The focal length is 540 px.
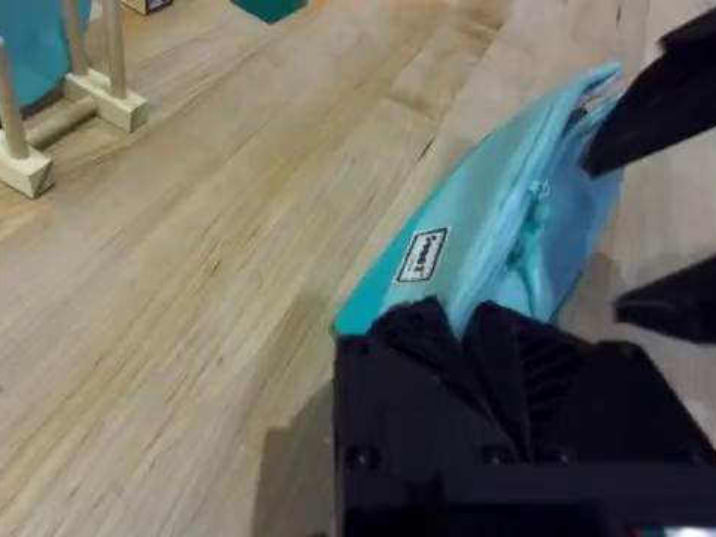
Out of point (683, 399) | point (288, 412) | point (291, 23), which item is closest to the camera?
point (288, 412)

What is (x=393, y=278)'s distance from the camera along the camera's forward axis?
0.236m

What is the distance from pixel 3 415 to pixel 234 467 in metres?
0.086

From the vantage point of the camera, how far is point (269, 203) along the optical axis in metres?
0.292

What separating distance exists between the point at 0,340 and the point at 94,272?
4.7 cm

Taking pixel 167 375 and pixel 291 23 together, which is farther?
pixel 291 23

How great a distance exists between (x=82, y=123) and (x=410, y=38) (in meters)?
0.276

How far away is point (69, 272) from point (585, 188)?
238mm

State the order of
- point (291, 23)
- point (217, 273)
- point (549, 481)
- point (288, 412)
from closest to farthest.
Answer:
1. point (549, 481)
2. point (288, 412)
3. point (217, 273)
4. point (291, 23)

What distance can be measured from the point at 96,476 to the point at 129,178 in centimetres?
15.0

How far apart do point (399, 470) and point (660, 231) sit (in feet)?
1.138

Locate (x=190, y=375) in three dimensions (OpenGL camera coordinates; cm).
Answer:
(-7.0, -4.4, -22.1)

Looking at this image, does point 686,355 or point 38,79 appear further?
point 686,355

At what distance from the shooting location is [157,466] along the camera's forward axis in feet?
0.644

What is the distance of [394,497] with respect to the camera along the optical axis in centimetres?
10.4

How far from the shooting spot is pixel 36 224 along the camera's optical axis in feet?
0.789

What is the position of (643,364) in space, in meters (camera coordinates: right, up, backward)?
(0.070, -0.024, -0.138)

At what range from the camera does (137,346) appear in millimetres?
221

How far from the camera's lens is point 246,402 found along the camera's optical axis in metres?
0.222

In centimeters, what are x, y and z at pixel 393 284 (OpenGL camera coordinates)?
(1.5, -0.7, -23.4)

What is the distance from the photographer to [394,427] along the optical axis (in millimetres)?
120

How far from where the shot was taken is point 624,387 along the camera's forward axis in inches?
5.18

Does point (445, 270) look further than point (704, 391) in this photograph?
No
